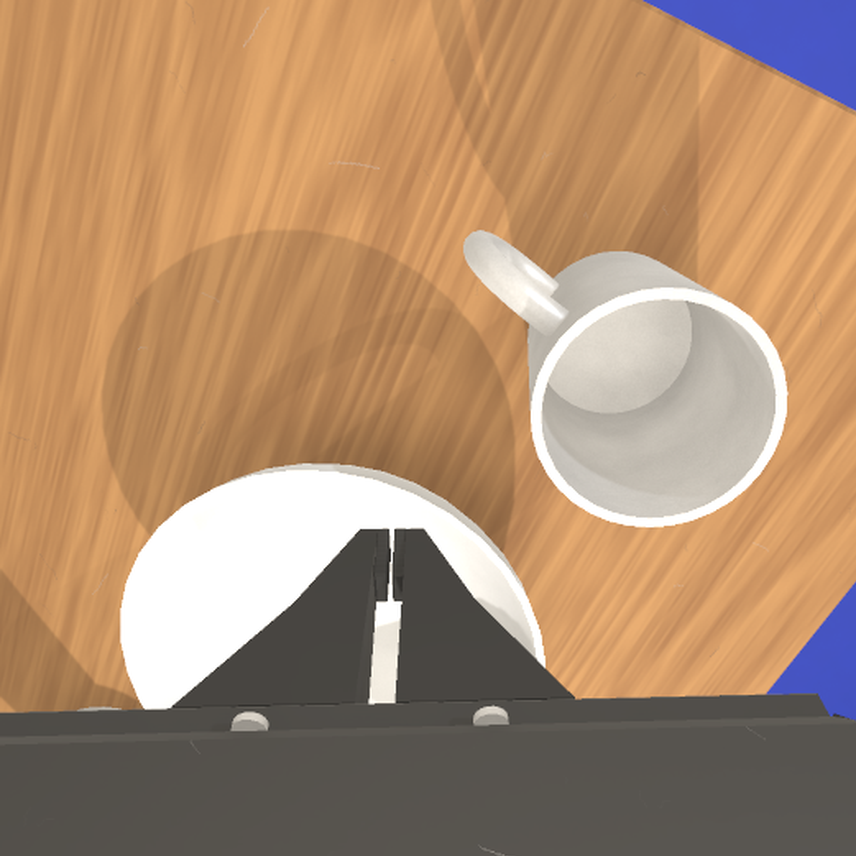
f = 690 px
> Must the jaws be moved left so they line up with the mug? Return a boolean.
false
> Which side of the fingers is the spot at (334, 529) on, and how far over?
left 4.1 centimeters
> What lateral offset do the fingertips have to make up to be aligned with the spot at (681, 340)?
right 11.0 centimeters
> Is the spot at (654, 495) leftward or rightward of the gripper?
right
